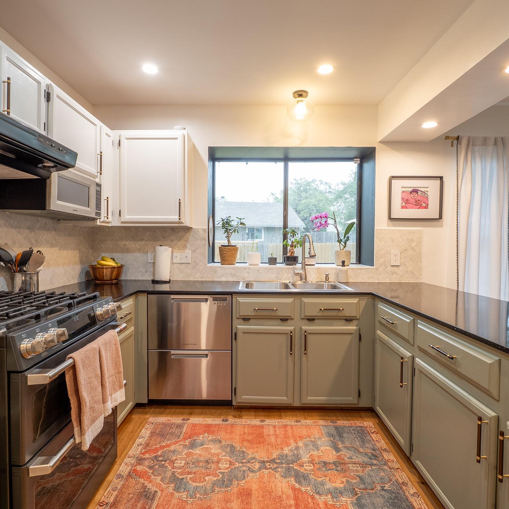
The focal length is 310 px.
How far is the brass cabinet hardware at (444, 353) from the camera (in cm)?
136.7
